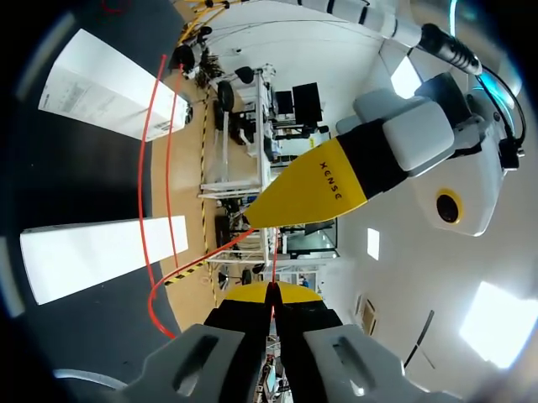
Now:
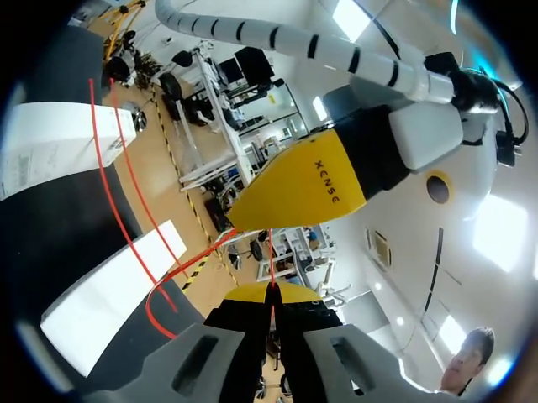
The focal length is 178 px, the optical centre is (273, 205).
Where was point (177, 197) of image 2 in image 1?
[193, 201]
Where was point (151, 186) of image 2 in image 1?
[175, 179]
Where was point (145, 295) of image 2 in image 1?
[133, 269]
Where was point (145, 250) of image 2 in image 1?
[150, 231]
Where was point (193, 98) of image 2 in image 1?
[241, 115]
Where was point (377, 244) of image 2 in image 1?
[365, 312]
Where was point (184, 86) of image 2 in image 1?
[237, 100]
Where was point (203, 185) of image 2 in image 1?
[220, 200]
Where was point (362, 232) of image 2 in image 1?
[354, 299]
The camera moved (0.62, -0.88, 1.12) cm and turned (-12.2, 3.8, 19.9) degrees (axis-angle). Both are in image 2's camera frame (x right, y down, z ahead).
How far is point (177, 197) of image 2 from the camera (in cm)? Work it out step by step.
Same point in image 1: (193, 201)
Lens distortion: too large to triangulate
Depth ≈ 163.8 cm
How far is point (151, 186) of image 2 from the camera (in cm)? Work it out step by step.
Same point in image 1: (175, 179)
Lens distortion: too large to triangulate
Depth ≈ 129.5 cm
